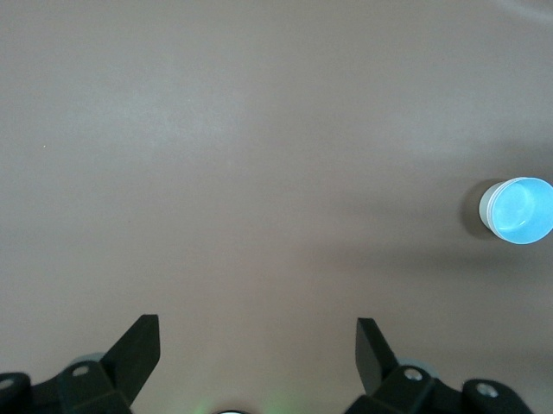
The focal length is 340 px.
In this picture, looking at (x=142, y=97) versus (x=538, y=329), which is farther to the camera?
(x=538, y=329)

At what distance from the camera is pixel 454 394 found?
10.4 centimetres

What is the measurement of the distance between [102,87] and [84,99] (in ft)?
0.134

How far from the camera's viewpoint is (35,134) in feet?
2.025

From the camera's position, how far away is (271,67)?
602 millimetres

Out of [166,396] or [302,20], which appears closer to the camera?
[302,20]

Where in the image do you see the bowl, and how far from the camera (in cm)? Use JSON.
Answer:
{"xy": [518, 210], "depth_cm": 61.5}

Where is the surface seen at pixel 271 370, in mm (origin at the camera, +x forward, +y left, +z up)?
(689, 15, -330)

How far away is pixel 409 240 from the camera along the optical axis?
65.0 cm

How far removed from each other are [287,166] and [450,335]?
47.8cm

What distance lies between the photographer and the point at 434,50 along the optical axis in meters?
0.599

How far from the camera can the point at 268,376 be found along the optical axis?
0.691 metres

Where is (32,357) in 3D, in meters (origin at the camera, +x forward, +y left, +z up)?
(0.682, 0.507, -0.302)

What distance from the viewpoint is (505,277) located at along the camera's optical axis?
0.661m

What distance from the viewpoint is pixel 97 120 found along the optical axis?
61.4cm

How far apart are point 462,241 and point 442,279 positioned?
0.276 feet

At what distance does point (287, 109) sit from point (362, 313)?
0.425 metres
